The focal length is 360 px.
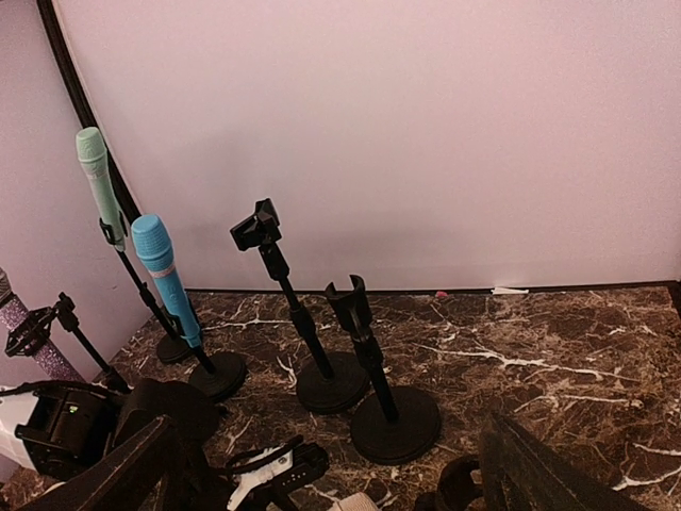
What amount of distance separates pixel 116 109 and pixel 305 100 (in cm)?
49.8

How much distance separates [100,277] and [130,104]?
42.7cm

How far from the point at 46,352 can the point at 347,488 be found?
0.43 m

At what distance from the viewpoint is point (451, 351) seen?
489mm

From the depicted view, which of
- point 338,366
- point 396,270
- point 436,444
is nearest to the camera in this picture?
point 436,444

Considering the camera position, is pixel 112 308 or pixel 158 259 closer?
pixel 158 259

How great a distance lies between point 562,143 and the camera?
41.9 cm

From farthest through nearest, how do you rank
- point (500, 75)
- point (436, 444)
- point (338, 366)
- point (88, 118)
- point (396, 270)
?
point (88, 118)
point (396, 270)
point (338, 366)
point (500, 75)
point (436, 444)

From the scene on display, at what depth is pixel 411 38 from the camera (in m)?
0.42

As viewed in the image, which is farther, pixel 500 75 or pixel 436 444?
pixel 500 75

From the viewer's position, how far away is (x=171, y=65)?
0.59 metres

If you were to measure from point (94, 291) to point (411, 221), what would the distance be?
75.6cm

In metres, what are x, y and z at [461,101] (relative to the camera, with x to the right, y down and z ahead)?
(0.180, -0.212, 0.449)

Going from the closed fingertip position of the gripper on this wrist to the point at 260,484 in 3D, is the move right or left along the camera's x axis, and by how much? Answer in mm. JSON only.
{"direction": "left", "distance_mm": 59}

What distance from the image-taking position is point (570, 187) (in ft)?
1.46

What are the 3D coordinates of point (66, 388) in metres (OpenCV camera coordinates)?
(-0.235, 0.117, 0.251)

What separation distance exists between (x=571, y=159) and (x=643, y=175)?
0.395ft

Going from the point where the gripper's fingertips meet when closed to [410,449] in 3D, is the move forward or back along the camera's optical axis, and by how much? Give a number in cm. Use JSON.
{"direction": "forward", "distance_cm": 27.3}

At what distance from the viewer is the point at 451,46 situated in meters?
0.41

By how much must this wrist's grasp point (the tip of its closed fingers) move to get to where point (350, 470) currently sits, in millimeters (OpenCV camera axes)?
(23, 201, 288)

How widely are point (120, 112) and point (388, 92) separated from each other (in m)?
0.62

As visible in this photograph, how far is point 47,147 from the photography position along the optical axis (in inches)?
25.85

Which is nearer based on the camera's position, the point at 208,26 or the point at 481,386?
the point at 481,386

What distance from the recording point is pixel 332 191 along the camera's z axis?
2.014 ft

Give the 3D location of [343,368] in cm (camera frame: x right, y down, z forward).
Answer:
(1.8, 16.1, 50.7)

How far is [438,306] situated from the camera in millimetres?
579

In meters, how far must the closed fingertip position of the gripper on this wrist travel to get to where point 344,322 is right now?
0.26
